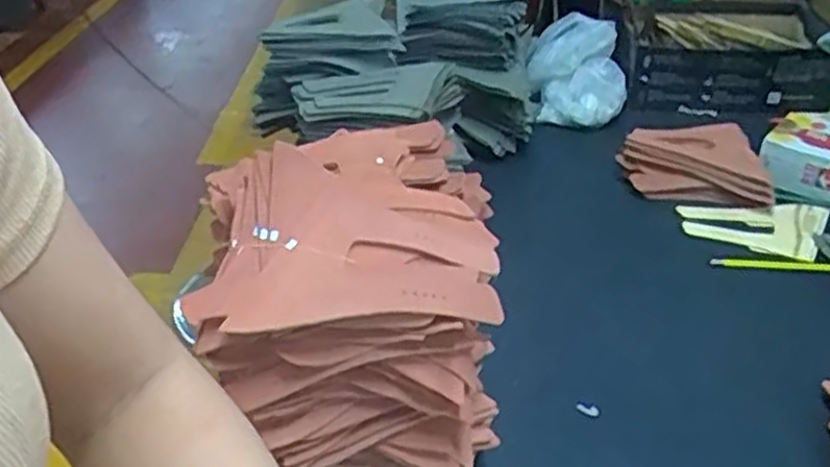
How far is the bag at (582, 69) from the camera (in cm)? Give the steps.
Edges: (576, 12), (576, 127)
Real size ≈ 18.9 cm
Size in the image = 127 - 12 = 115 px
Focal length ≈ 780 px
Distance = focal length × real size / size in the image = 780 × 18.9 / 115 = 128.2 cm
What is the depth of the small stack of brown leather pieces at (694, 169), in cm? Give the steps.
Edges: (618, 163), (762, 163)
Real size ≈ 20.2 cm
Size in the image = 762 - 618 = 144 px
Distance = focal length × real size / size in the image = 780 × 20.2 / 144 = 109.4 cm
